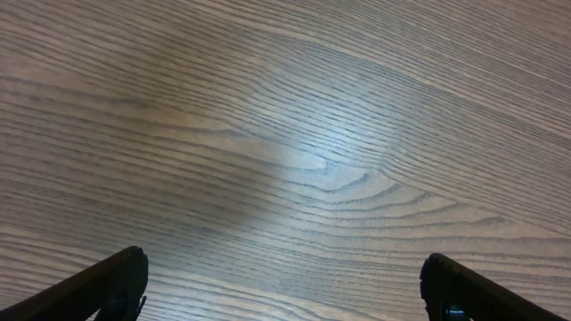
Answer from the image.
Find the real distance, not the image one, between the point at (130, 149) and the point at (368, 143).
18.9 cm
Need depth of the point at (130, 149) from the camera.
21.8 cm
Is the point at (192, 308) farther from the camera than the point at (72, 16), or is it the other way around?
The point at (192, 308)
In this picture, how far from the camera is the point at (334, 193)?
24.5 cm
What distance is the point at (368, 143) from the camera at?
24.5 cm
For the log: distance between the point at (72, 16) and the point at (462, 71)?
31.1 cm
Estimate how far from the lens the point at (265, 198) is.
23.7 cm
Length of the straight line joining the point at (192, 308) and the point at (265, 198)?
10.9 cm
